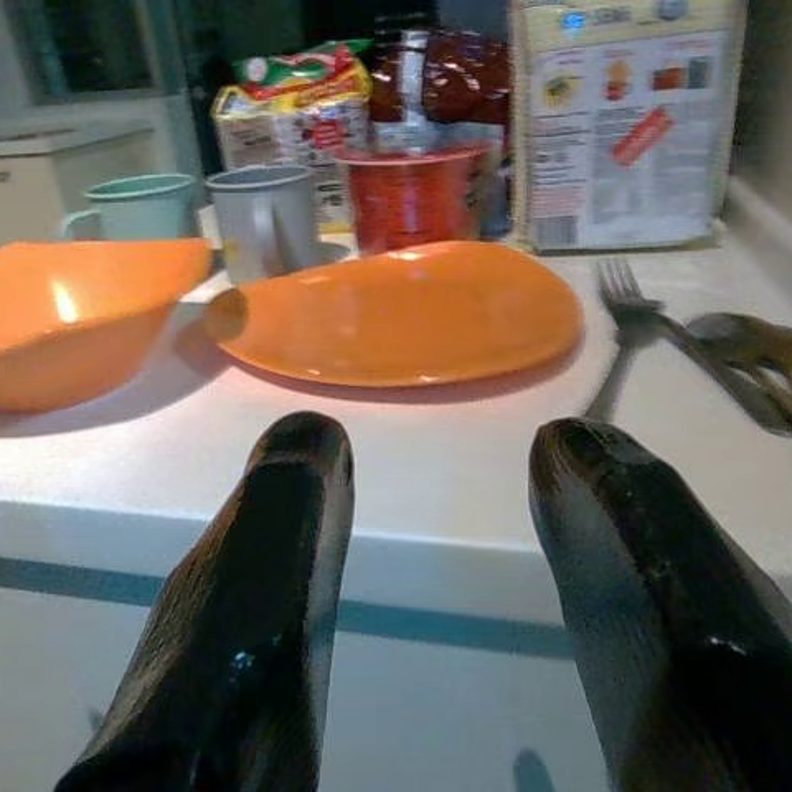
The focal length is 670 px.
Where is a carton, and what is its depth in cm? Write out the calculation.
Position in the image: (617, 117)
Endpoints: (515, 127), (733, 127)
Apparent span = 733 − 515 = 218 px
Actual span ≈ 14.4 cm
Depth = focal length × actual span ÷ apparent span = 670 × 14.4 ÷ 218 = 44.3 cm
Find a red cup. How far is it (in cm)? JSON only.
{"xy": [414, 195], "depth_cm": 48.9}
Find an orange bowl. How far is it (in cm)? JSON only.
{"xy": [23, 320], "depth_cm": 40.5}
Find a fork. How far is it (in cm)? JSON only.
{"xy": [621, 337], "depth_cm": 35.7}
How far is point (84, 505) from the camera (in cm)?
26.7
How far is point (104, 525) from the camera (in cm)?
26.6
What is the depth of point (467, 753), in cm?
30.3
